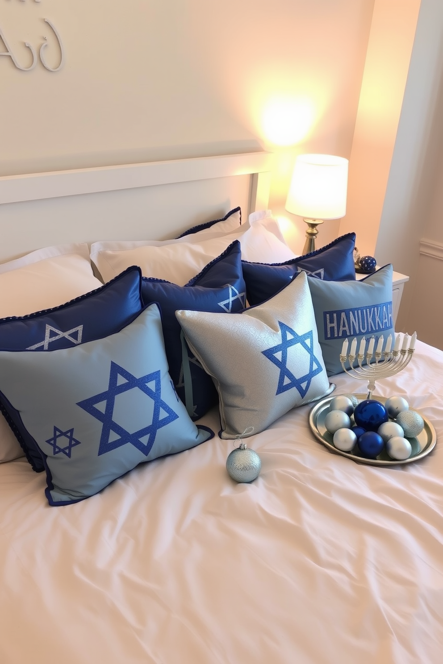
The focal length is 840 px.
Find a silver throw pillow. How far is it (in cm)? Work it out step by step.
Pixel: (260, 357)
Edges: (220, 435), (305, 275)
Span in pixels = √((305 - 220)² + (435 - 275)²) = 181 px
True span ≈ 49.8 cm
Depth = focal length × true span / span in pixels = 840 × 49.8 / 181 = 231.1 cm
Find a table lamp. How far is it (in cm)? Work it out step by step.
Pixel: (317, 192)
Edges: (306, 253), (325, 155)
Span in pixels = √((325 - 306)² + (253 - 155)²) = 100 px
True span ≈ 36.8 cm
Depth = focal length × true span / span in pixels = 840 × 36.8 / 100 = 309.1 cm
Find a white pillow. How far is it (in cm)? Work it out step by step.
Pixel: (188, 254)
Edges: (94, 262), (286, 246)
Span in pixels = √((286 - 94)² + (262 - 246)²) = 193 px
True span ≈ 60.8 cm
Depth = focal length × true span / span in pixels = 840 × 60.8 / 193 = 264.6 cm
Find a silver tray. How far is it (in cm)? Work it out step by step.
Pixel: (382, 458)
Edges: (309, 422), (431, 450)
Span in pixels = √((431 - 309)² + (450 - 422)²) = 125 px
True span ≈ 34.3 cm
Depth = focal length × true span / span in pixels = 840 × 34.3 / 125 = 230.5 cm
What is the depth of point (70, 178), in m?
2.508
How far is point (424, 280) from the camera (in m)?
3.825
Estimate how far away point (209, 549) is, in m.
1.930
